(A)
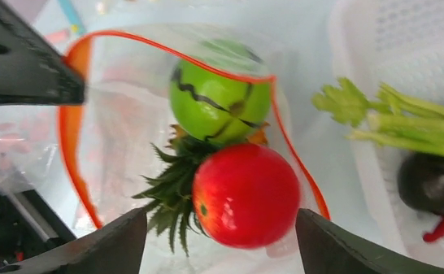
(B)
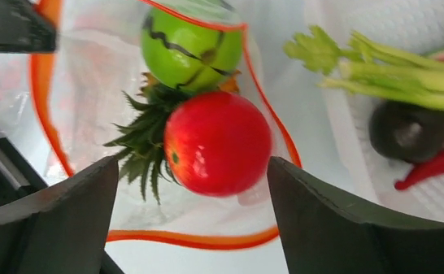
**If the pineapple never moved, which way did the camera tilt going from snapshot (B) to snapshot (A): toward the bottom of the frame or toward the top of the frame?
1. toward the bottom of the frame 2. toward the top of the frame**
2

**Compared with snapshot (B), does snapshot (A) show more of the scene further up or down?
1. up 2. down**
1

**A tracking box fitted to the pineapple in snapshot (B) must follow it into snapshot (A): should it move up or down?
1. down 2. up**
1

